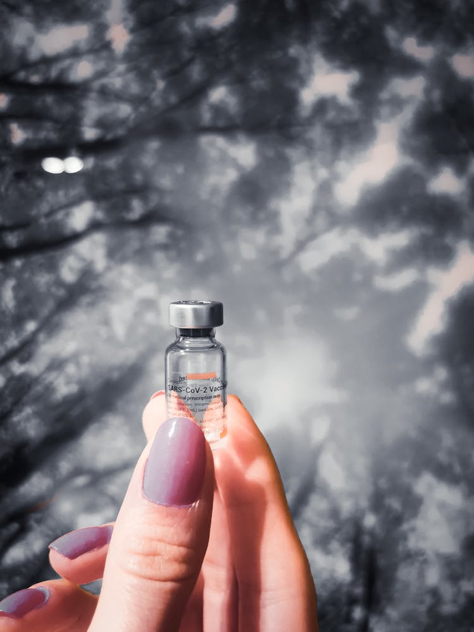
1. If you measured the silver cap at 196,314 with a tape, what would you get along its longest side? [m]
0.013 m
2. distance from camera to the silver cap at 196,314? [m]
0.120 m
